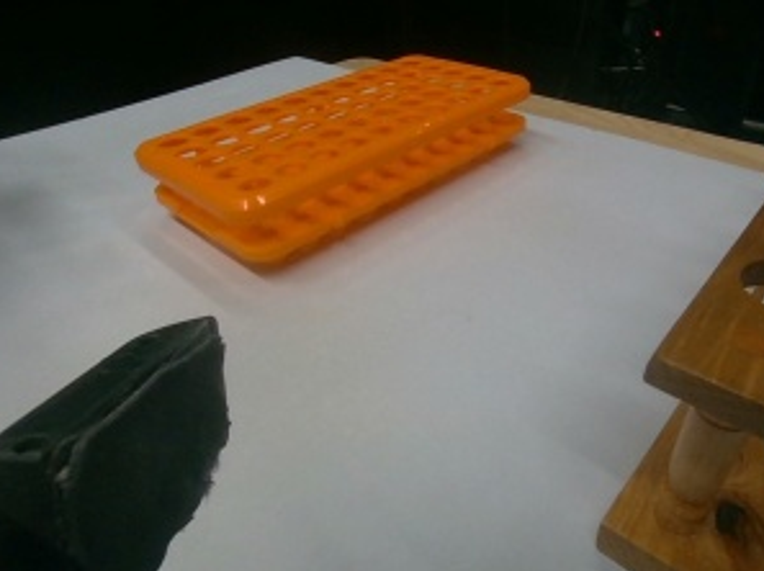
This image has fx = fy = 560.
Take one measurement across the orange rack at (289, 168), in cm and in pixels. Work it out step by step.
Actual size ≈ 23.7 cm
Edges: (177, 214), (521, 99)
Apparent size = √((521 - 177)² + (214 - 99)²) = 363 px
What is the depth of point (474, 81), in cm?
40.6
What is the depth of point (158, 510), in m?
0.068
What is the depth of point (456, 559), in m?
0.175
